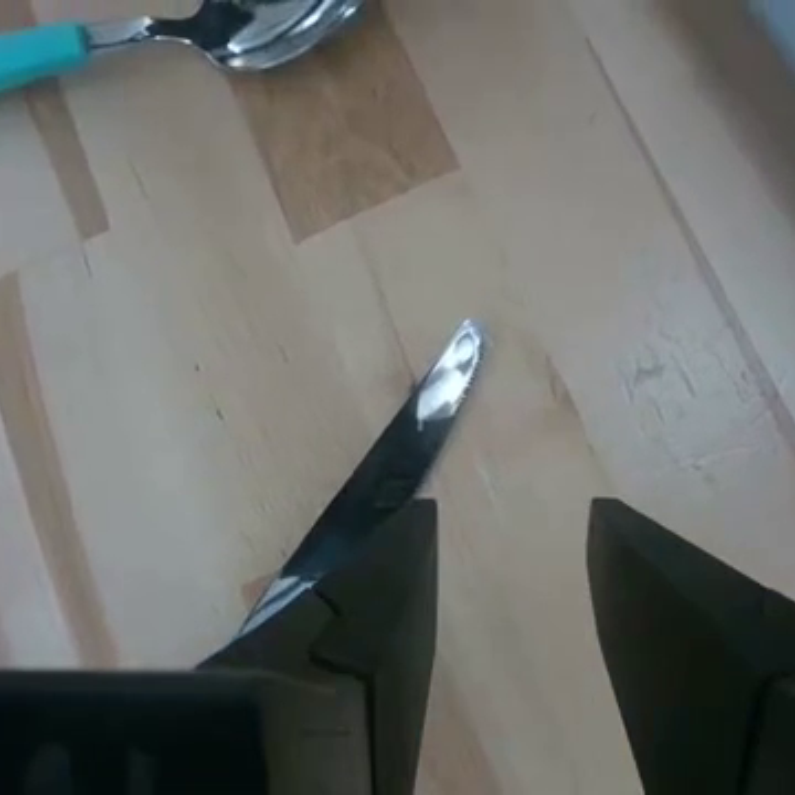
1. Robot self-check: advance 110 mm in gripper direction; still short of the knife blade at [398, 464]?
No.
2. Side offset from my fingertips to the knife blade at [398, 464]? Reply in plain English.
21 mm to the left, roughly.
